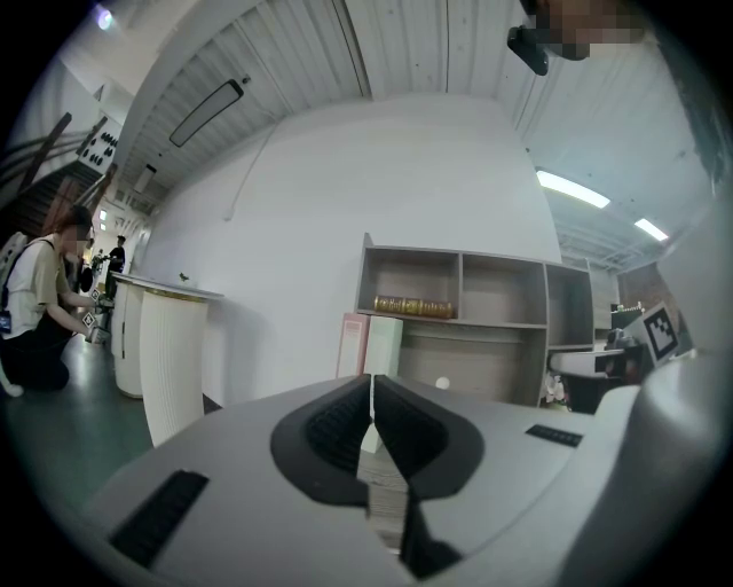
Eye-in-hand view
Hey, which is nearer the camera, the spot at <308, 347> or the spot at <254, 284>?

The spot at <308, 347>

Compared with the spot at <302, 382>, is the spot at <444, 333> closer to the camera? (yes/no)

Yes

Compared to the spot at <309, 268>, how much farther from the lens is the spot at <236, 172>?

About 37.1 centimetres

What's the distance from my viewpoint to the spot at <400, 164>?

About 76.4 centimetres

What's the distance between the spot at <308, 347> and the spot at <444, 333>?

About 53.7 centimetres

